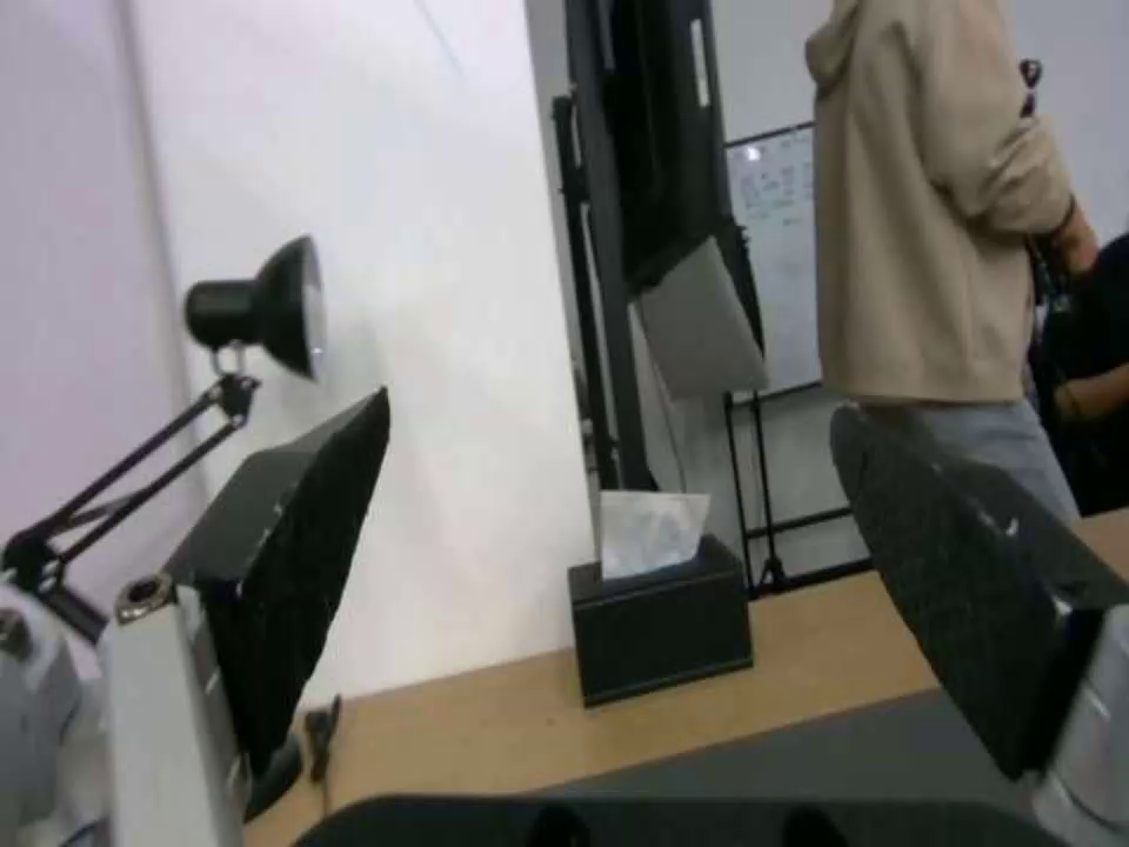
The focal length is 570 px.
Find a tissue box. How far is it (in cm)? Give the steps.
Position in the image: (668, 627)
Edges: (575, 638), (747, 598)
Span in pixels = √((747 − 575)² + (638 − 598)²) = 177 px
Actual span ≈ 19.8 cm
Distance = focal length × actual span ÷ span in pixels = 570 × 19.8 ÷ 177 = 63.8 cm
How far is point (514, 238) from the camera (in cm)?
79.8
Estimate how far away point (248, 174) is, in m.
0.788
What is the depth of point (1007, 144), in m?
1.032
